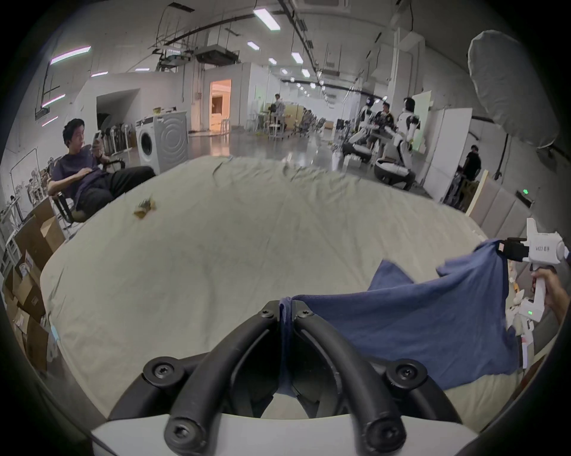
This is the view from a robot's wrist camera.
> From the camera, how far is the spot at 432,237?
47.7 cm
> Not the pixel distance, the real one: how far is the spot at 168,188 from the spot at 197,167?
25.5 cm
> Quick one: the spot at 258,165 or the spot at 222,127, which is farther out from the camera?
The spot at 222,127
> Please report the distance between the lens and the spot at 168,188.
56.2 cm
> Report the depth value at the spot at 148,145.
157.0 cm
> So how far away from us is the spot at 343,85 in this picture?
472.9 cm
